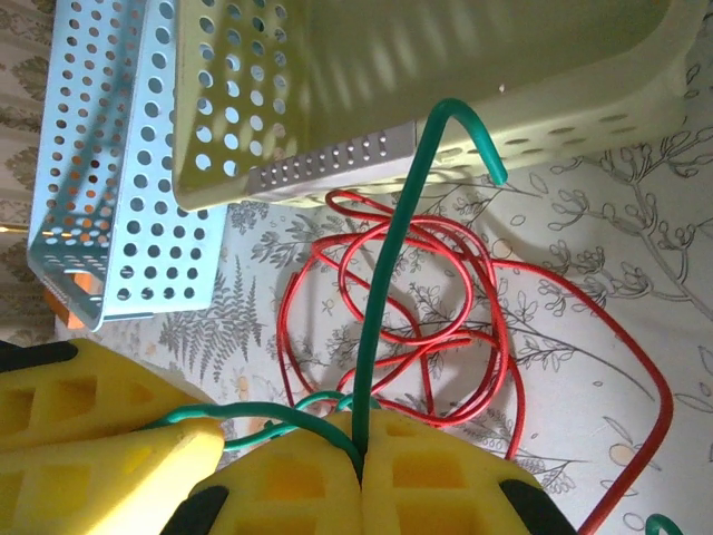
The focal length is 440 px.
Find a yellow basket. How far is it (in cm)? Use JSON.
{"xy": [305, 97], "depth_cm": 27.1}
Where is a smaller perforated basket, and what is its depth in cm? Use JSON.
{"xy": [109, 69], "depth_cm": 41.3}
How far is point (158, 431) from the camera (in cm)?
9.5
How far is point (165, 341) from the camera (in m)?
0.392
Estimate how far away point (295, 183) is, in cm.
15.4
